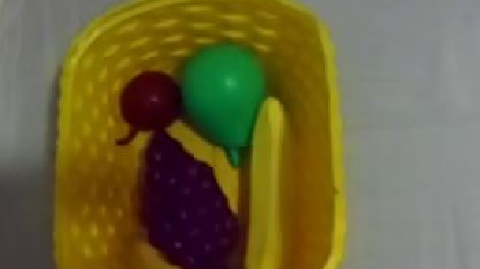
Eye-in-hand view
Query: To centre the small red fruit near <151, 98> in a zoomed-in view, which direction should the view window pan, right or left?
Result: left
Query: Which side should I shove the small red fruit near <151, 98> from, right or left, so it slides out of the frame across the more distant side edge?
Result: left
Query: If you cut out the banana and the grapes near <188, 209> and pasted them in a row reversing their left-to-right order, which would be leftmost, the grapes near <188, 209> or the banana?
Result: the banana
Query: If the banana and the grapes near <188, 209> were packed into a tray keeping their left-to-right order from the photo, which end would the banana go in, right or left?
Result: right
